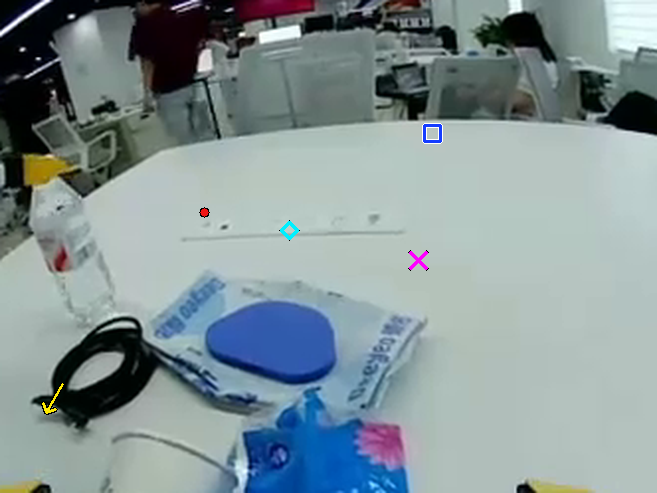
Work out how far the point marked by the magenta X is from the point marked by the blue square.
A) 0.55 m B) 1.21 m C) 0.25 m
A

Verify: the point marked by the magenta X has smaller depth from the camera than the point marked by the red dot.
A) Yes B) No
A

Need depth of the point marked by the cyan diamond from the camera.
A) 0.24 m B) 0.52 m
B

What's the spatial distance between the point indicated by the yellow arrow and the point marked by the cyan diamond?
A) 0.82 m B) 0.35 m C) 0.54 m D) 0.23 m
B

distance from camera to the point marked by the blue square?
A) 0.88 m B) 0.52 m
A

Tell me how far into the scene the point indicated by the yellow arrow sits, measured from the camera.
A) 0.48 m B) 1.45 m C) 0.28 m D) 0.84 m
C

